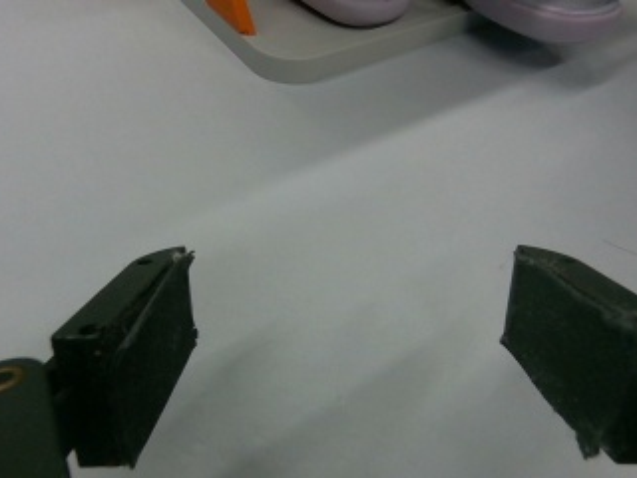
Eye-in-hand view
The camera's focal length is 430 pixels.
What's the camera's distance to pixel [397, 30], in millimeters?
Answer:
Close to 218mm.
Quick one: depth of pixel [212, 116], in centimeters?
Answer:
Looks like 18.2cm.
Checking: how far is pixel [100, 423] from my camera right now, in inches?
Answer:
About 2.5in.
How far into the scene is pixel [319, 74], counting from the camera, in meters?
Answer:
About 0.202m.
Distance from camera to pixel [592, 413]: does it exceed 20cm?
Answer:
no
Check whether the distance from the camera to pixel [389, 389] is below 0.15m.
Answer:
yes
